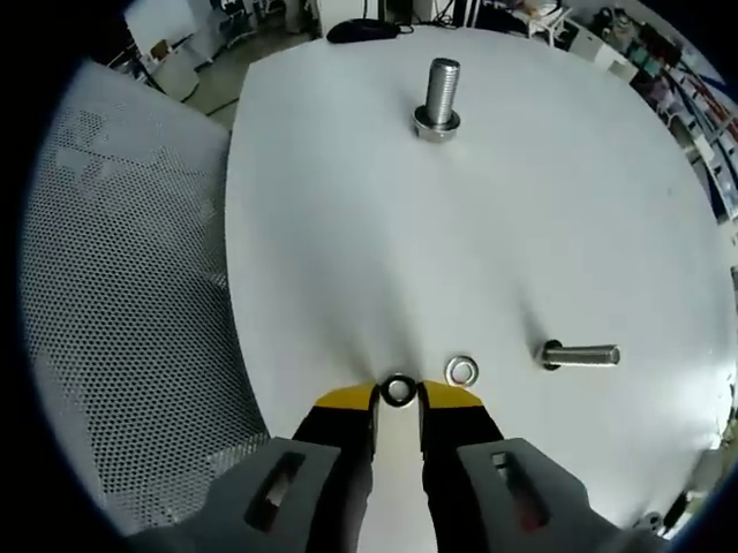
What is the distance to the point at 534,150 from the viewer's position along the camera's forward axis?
16.5 cm

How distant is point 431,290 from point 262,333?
0.10 m

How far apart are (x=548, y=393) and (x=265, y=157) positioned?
0.27 metres

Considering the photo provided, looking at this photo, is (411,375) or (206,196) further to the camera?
(206,196)

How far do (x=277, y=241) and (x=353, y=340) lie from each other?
80 mm

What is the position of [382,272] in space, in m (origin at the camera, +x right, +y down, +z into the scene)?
(-0.003, -0.003, 0.138)

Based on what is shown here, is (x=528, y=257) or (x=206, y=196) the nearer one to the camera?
(x=528, y=257)

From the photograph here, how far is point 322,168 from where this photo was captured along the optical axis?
0.16m

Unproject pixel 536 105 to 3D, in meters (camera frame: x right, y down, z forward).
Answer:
(0.170, -0.196, 0.187)

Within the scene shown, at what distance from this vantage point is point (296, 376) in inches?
4.84

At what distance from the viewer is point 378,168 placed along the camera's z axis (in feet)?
0.52

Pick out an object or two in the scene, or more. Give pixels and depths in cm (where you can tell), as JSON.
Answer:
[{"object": "loose bolt", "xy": [580, 356], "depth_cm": 8.4}, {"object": "mesh chair", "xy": [128, 301]}, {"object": "threaded stud", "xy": [438, 95], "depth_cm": 12.6}, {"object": "small washer", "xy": [397, 391], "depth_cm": 11.9}, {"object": "white table", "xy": [346, 230], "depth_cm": 14.5}]

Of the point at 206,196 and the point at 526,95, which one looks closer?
the point at 206,196

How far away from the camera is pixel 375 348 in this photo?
127mm

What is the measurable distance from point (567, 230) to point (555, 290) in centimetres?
5.2

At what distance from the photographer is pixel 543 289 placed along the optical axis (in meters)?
0.13

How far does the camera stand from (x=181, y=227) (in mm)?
135

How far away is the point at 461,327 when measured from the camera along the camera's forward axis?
0.13 metres
